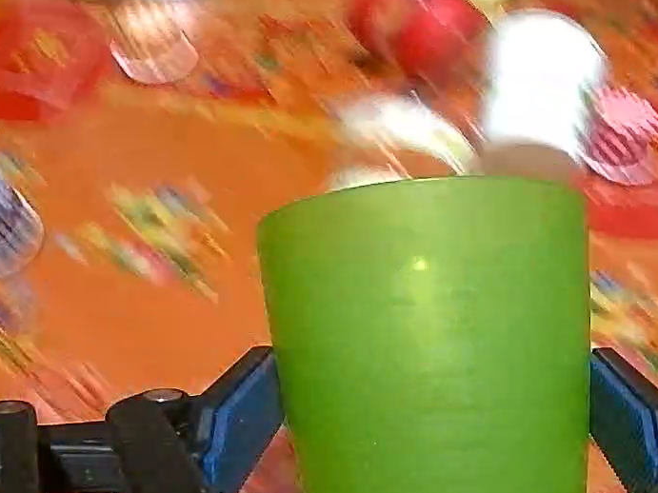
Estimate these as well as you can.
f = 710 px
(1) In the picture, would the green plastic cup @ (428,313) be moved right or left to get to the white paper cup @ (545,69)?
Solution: right
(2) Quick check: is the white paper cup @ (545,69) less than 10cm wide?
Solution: yep
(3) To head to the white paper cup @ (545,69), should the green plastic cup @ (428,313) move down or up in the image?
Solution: up
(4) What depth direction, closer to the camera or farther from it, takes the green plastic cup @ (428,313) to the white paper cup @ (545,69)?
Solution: farther
